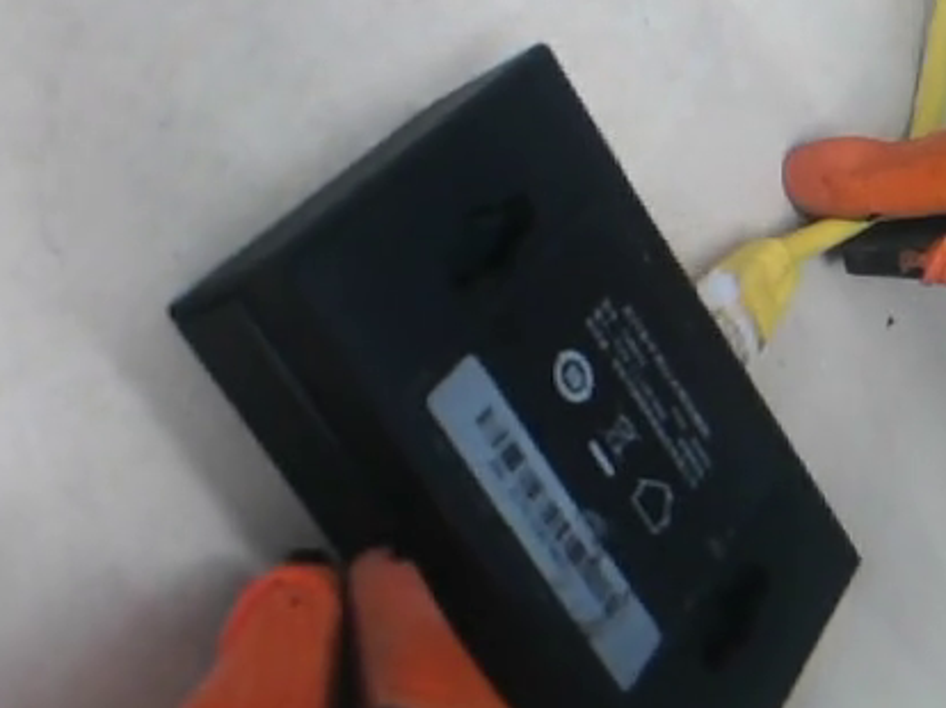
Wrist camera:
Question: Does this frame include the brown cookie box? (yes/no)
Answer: No.

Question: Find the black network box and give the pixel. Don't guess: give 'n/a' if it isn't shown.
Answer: (528, 409)

